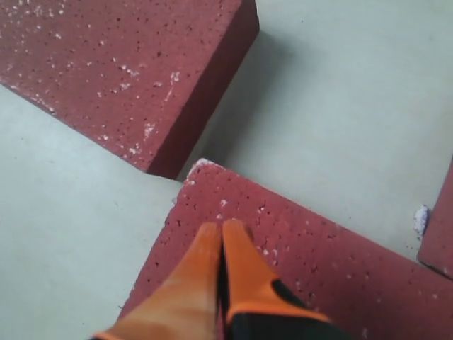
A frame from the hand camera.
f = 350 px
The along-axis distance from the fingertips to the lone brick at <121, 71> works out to 0.101 m.
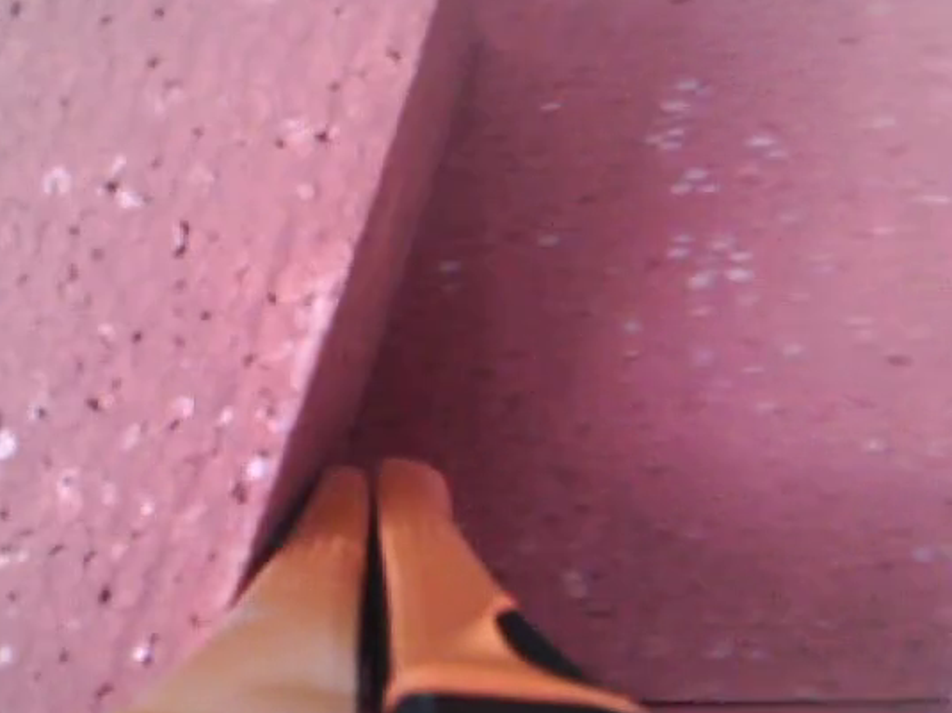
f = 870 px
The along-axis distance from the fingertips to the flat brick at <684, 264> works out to 0.032 m.
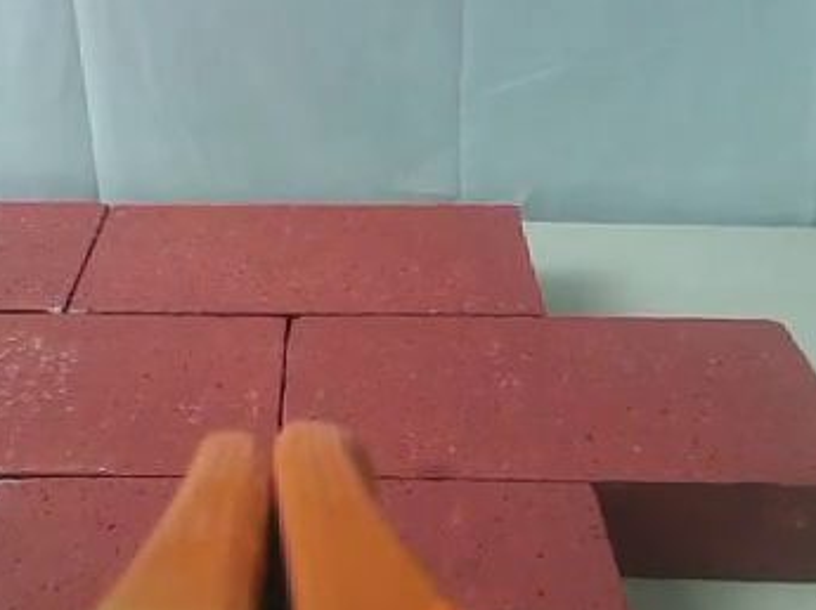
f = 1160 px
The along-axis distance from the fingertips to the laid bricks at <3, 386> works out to 0.367 m.
